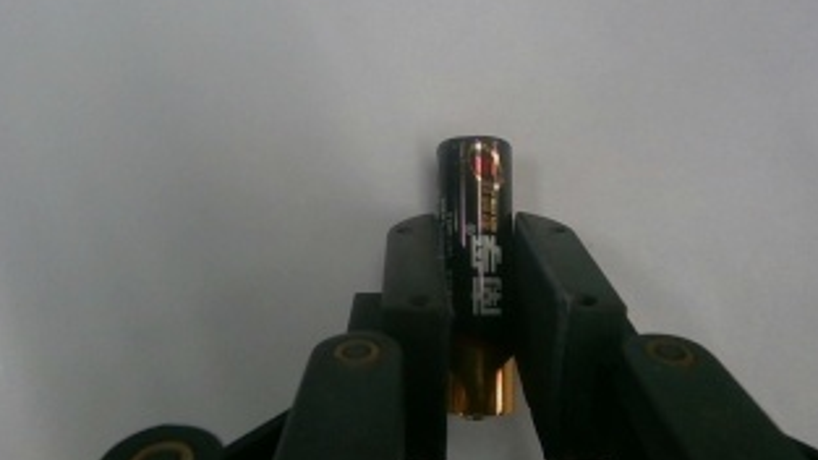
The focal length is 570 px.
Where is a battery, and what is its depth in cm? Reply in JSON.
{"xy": [474, 155], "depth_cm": 9.0}
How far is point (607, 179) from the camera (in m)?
0.11
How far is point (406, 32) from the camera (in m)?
0.12
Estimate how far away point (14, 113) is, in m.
0.12
